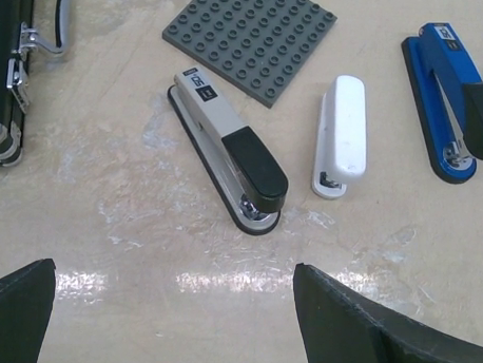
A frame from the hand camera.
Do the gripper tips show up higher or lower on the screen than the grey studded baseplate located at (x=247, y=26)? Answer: lower
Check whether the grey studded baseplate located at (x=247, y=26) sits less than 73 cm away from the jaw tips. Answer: yes
